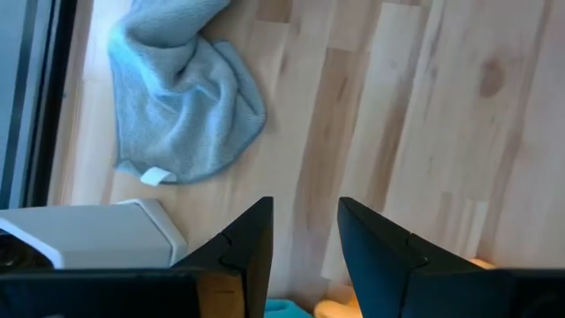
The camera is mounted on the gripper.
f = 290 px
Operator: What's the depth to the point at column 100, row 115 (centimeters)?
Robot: 34.8
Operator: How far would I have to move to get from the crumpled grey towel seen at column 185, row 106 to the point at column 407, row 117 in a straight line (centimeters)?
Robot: 22.4
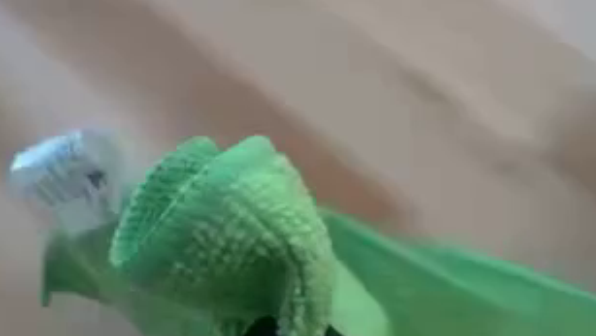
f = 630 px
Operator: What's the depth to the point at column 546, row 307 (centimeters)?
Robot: 21.7
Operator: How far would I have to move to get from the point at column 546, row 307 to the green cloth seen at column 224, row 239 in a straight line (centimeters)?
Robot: 15.5
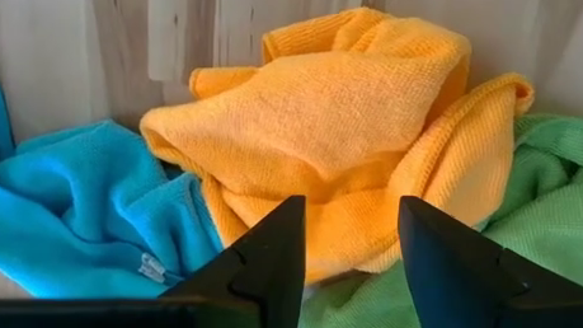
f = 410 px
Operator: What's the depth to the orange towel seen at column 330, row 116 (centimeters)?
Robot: 19.6
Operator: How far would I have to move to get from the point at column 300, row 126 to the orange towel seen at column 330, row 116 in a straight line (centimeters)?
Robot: 1.8
